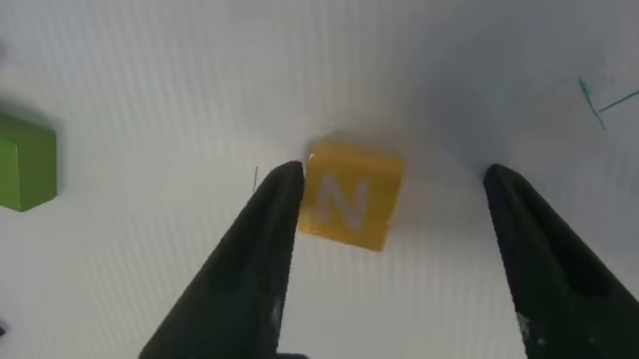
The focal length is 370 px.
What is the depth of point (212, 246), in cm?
14.9
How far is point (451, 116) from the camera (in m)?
0.120
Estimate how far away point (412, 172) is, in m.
0.129
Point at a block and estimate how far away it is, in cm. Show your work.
Position in the image: (352, 172)
Endpoints: (337, 239), (361, 147)
Span in the image = √((361 - 337)² + (239 - 147)²) = 95 px
Actual span ≈ 3.4 cm
Distance from the camera = focal length × actual span / span in the image = 370 × 3.4 / 95 = 13.2 cm
